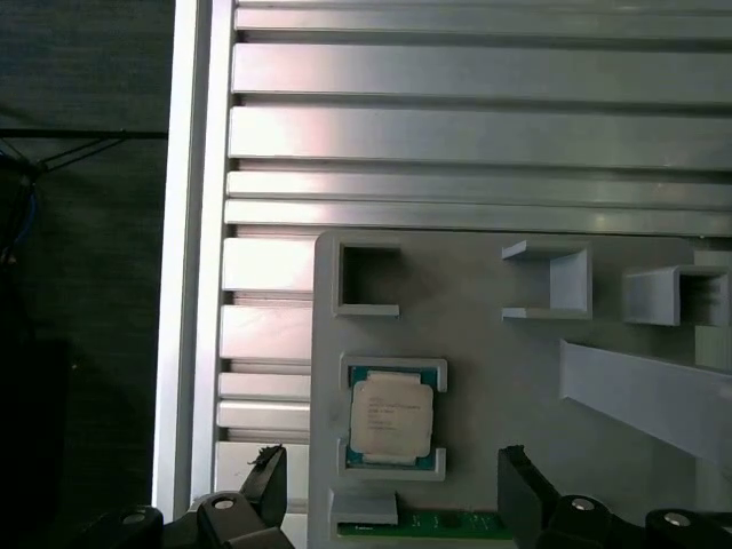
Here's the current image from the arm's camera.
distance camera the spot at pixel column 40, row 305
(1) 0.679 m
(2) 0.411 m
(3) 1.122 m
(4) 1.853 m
3
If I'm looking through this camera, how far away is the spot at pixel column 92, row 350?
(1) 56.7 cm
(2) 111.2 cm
2
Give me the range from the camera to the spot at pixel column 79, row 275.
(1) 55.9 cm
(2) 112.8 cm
2
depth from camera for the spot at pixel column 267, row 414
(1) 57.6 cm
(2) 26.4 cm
2
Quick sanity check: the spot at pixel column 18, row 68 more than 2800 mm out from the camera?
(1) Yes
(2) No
2
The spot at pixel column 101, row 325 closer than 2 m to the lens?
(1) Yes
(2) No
1
